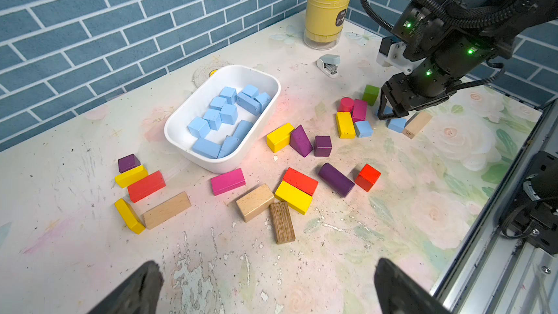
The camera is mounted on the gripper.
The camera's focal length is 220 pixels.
> If the image were flipped so that left becomes right, which side of the yellow rectangular brick at (298,199) would the blue block at (198,127) be on, left or right?
Right
> Swiping the yellow rectangular brick at (298,199) away from the gripper: left or right, from the camera's view?
Right
> If the blue block at (198,127) tows the purple wooden cylinder at (341,184) behind it, which way is the pair heading in the image, left or right?
Left
> If a banner gradually covered the image from the bottom up, which of the blue block at (198,127) or the purple wooden cylinder at (341,184) would be hidden first?
The purple wooden cylinder
